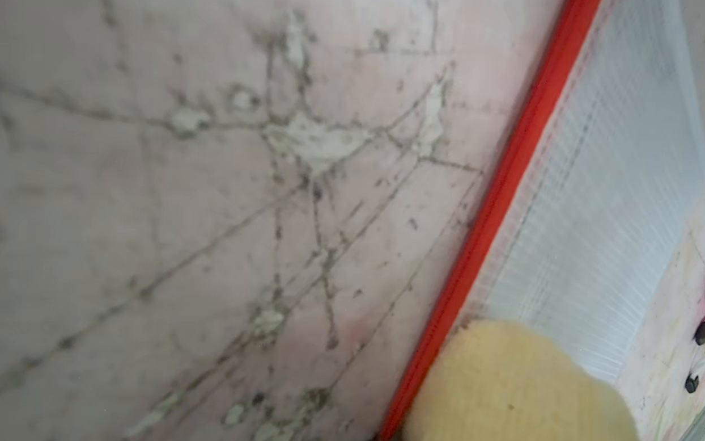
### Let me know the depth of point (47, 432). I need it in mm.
Looks like 52 mm.

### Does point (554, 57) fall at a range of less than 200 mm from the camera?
yes

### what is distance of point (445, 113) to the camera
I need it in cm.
Point (445, 113) sits about 8 cm away.

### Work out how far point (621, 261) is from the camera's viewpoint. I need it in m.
Its depth is about 0.14 m.

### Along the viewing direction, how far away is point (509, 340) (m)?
0.09 m or so.

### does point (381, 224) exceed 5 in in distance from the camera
no

